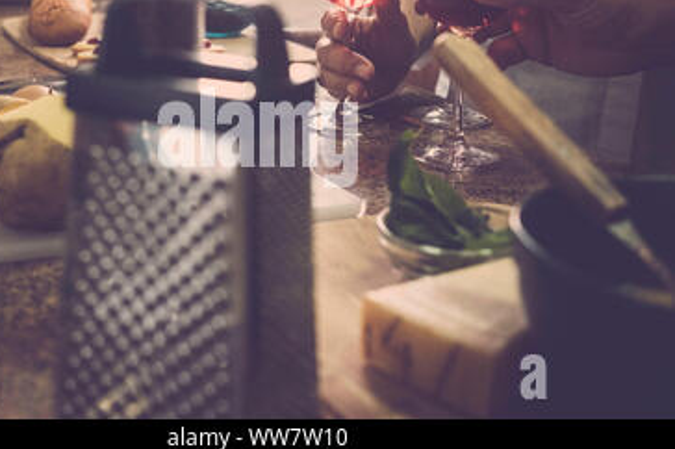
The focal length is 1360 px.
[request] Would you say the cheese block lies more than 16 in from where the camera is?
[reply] Yes
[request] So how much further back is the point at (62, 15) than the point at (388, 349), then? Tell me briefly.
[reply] Something like 27.3 in.
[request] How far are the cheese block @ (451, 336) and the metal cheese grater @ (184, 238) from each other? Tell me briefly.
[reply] Roughly 5.4 in.
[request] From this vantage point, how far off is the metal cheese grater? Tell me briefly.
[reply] Somewhere near 24.5 in.
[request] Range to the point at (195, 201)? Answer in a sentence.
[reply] It's about 24.3 in away.
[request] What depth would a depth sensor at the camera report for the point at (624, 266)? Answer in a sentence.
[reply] I'd say 26.2 in.
